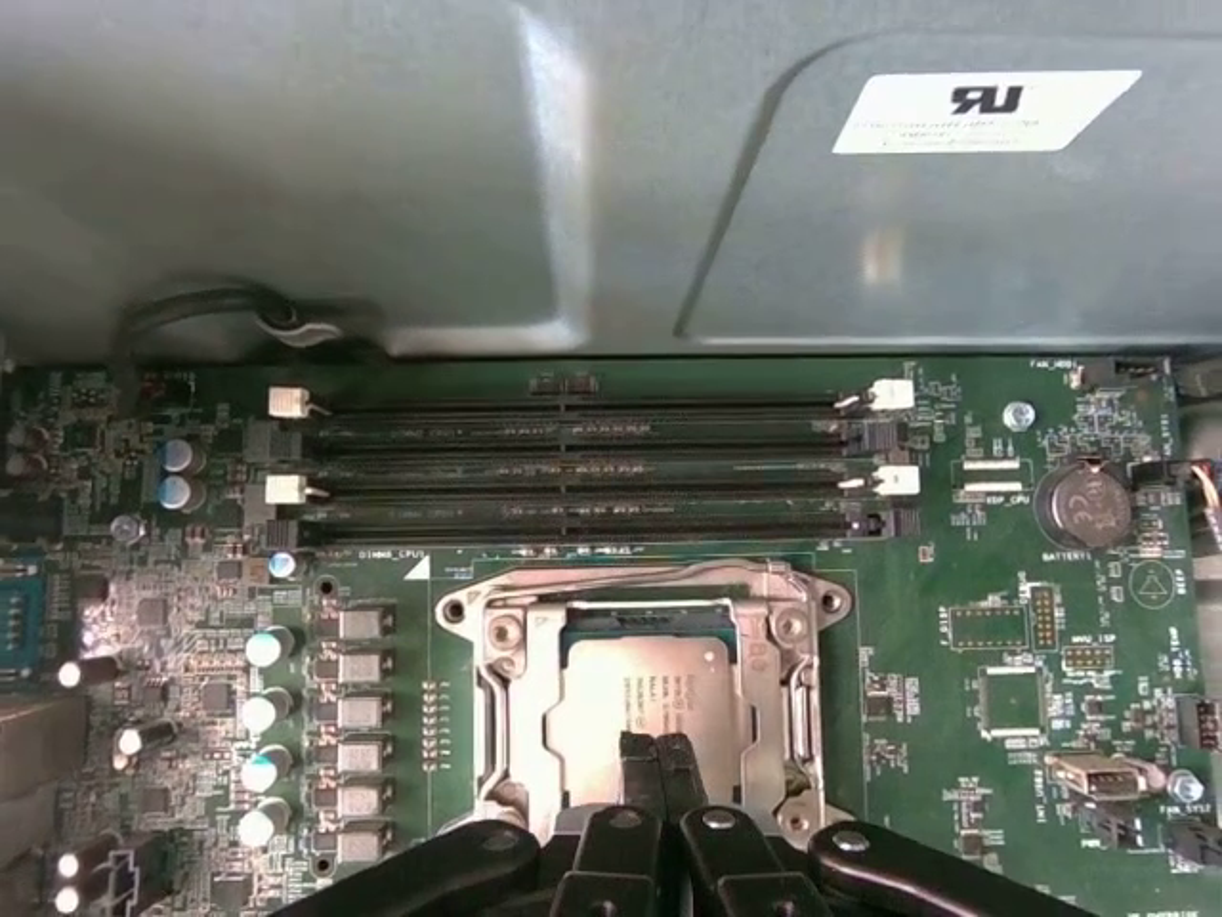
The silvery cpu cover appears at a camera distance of eighteen centimetres.
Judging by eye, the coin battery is nineteen centimetres from the camera.
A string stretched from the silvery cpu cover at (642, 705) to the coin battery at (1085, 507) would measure twelve centimetres.
